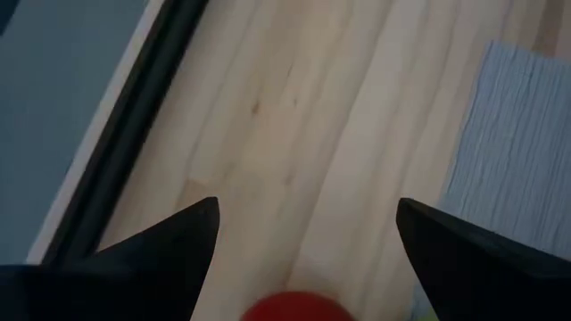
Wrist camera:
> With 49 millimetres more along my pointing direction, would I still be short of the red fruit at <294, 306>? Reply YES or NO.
NO
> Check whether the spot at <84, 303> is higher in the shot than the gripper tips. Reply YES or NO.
NO
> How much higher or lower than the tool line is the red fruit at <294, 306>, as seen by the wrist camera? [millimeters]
down 70
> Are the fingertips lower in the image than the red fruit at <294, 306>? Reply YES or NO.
NO
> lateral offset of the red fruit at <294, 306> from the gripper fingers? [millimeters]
left 6
